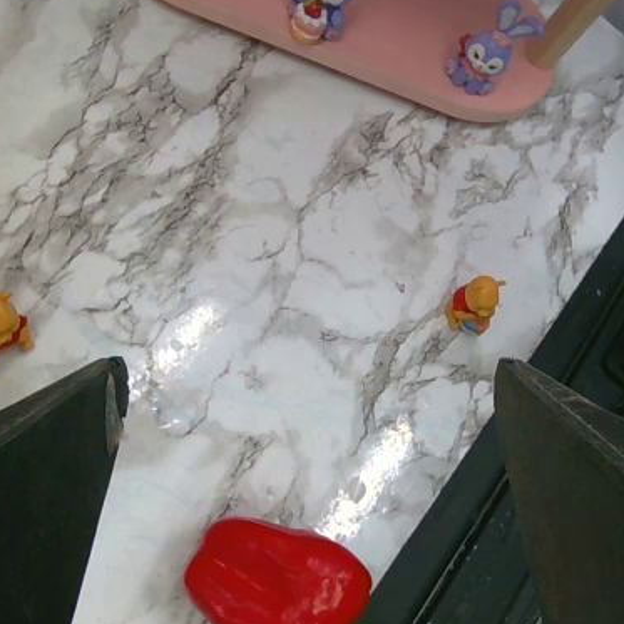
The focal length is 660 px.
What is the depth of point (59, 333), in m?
0.392
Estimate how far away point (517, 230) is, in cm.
53.5
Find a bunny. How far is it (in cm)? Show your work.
Pixel: (485, 56)
Edges: (456, 86), (517, 18)
Apparent size = sqrt((517 - 456)^2 + (86 - 18)^2) = 91 px
True size: about 7.3 cm
Depth = focal length * true size / apparent size = 660 * 7.3 / 91 = 52.9 cm
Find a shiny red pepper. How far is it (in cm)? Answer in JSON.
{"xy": [281, 591], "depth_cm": 32.4}
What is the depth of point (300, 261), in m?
0.461
